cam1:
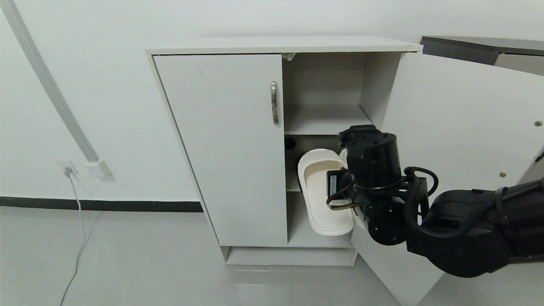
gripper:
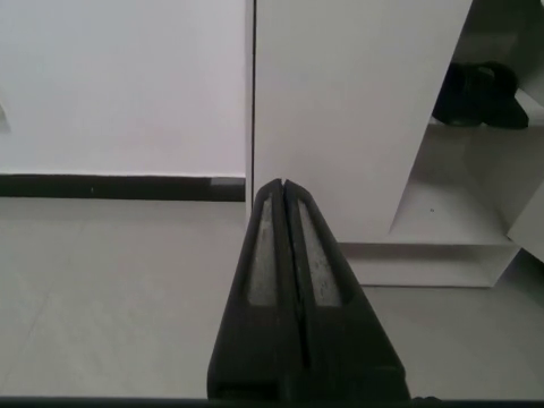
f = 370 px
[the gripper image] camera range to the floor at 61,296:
75.4 cm.
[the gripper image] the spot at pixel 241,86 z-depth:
79.2 cm.
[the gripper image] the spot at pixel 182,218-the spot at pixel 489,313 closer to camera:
The spot at pixel 489,313.
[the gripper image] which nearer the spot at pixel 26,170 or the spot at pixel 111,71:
The spot at pixel 111,71.
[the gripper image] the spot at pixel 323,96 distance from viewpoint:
50.6 cm.
